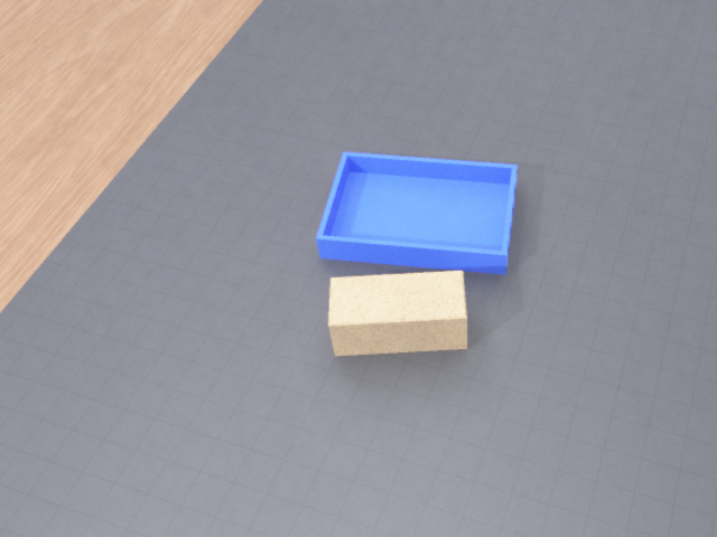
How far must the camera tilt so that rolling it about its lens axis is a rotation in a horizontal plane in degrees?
40 deg
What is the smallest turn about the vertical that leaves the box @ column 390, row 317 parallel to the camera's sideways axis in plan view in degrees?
1 deg
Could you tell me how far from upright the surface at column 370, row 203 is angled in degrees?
90 deg
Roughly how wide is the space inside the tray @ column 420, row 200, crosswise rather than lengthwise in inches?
2.5 inches
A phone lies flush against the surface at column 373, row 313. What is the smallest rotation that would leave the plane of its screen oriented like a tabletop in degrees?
0 deg
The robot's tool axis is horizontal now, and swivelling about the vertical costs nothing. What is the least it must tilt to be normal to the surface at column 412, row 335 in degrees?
0 deg
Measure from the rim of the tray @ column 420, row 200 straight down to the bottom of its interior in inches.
0.5 inches
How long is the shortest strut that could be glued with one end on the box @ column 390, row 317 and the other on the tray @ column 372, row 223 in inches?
0.8 inches
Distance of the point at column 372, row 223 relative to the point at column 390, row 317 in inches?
3.5 inches
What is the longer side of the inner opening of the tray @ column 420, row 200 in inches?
3.8 inches
